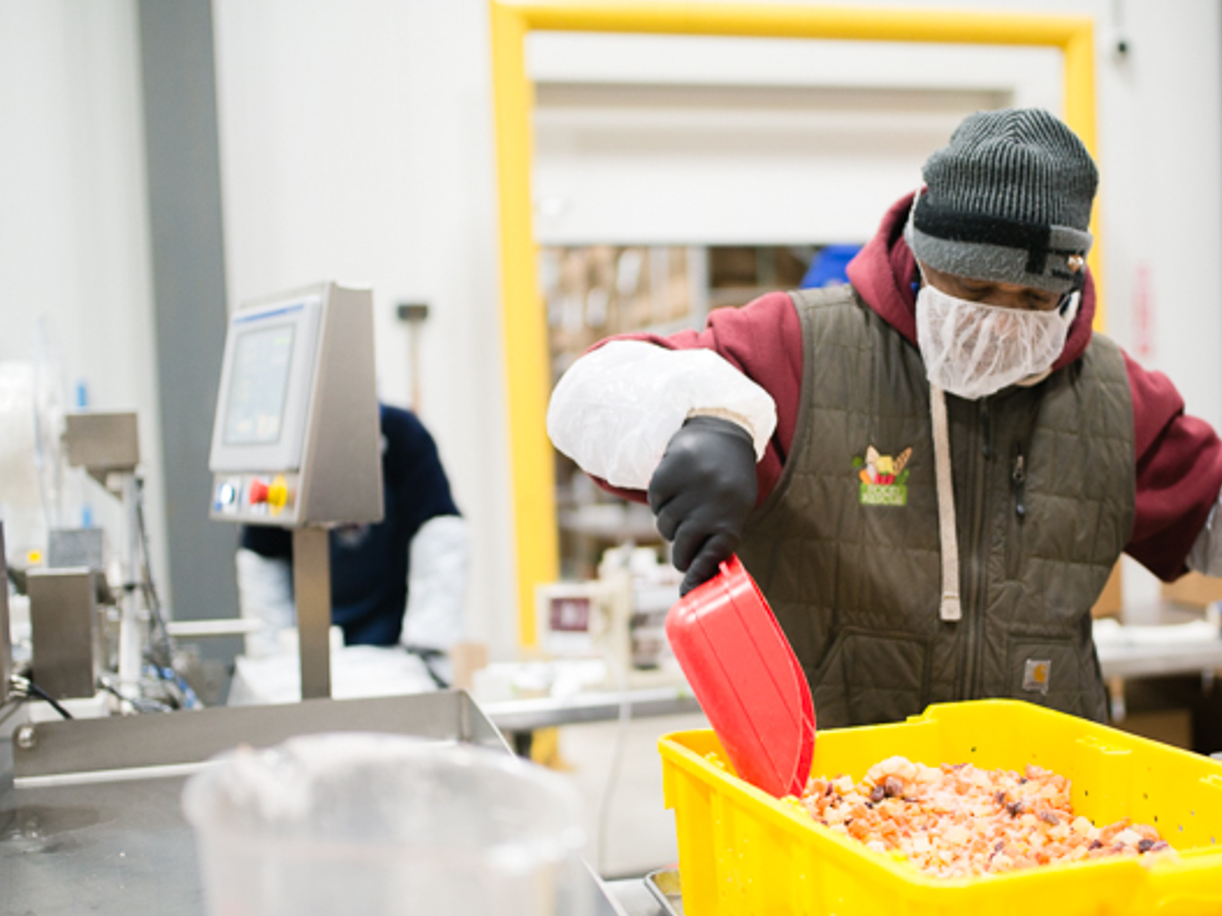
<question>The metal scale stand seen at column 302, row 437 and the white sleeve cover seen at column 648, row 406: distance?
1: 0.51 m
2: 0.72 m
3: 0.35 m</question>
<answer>1</answer>
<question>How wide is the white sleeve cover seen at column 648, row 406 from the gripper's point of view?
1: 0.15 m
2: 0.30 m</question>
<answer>1</answer>
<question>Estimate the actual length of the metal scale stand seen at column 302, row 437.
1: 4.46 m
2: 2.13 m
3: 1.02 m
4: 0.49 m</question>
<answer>4</answer>
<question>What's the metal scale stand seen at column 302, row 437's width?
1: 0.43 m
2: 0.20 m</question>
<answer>2</answer>
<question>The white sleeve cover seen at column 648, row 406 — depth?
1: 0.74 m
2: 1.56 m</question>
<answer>2</answer>
